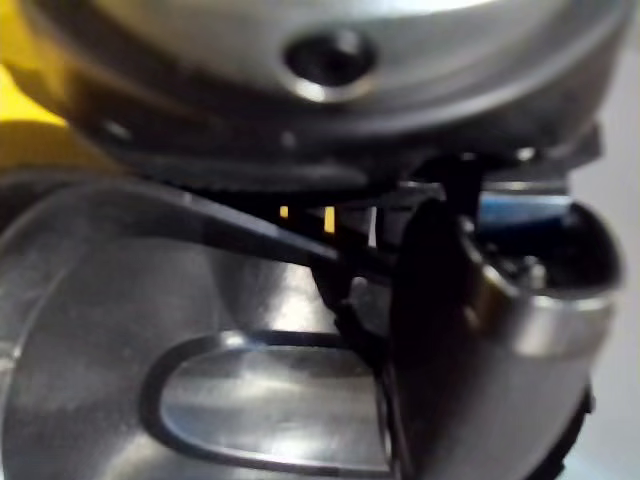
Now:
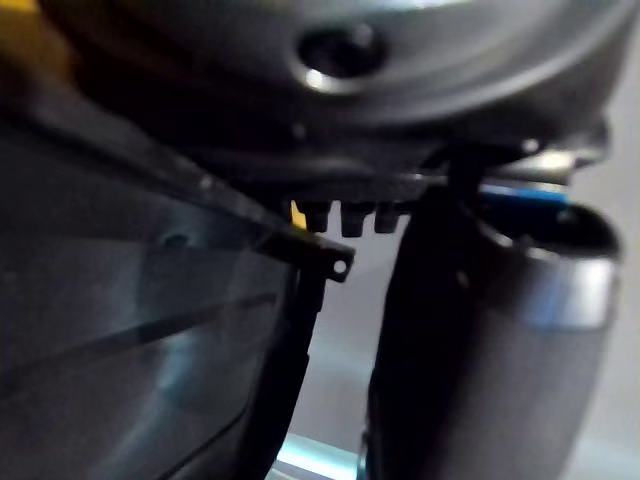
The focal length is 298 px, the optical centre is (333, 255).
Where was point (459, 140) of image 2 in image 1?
on the gripper
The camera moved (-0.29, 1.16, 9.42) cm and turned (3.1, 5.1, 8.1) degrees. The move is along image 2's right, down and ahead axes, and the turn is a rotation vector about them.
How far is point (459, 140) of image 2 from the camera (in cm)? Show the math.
Same point in image 1: it moves with the camera, so can't triangulate
Depth ≈ 5.6 cm
